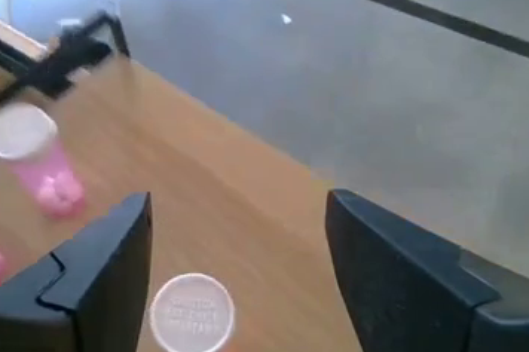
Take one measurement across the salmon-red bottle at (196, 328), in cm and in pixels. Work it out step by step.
True size ≈ 2.5 cm
Endpoints: (152, 331), (234, 326)
Size in the image = √((234 - 152)² + (331 - 326)²) = 82 px
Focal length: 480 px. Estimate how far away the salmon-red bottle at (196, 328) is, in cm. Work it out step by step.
Depth = focal length · true size / size in the image = 480 · 2.5 / 82 = 14.6 cm
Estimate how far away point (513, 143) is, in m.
1.340
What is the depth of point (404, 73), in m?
1.515
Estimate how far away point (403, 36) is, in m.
1.605
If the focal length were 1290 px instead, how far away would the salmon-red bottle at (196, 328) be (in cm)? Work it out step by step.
Depth = focal length · true size / size in the image = 1290 · 2.5 / 82 = 39.3 cm
